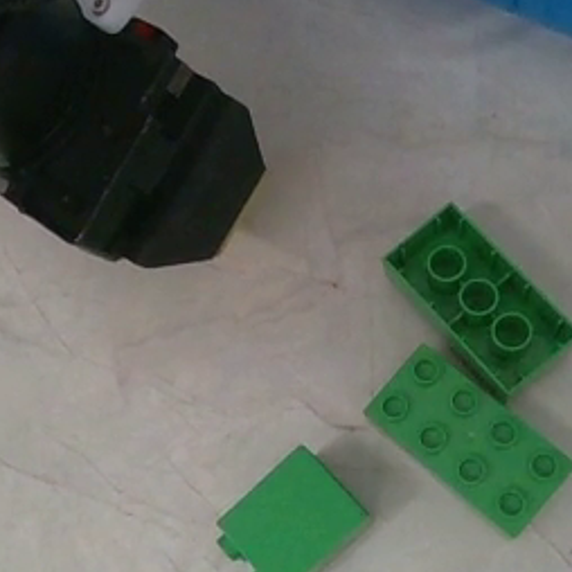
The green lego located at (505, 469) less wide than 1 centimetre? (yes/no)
no
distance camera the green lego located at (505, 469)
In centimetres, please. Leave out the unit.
28.4
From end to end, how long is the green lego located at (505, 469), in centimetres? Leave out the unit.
6.2
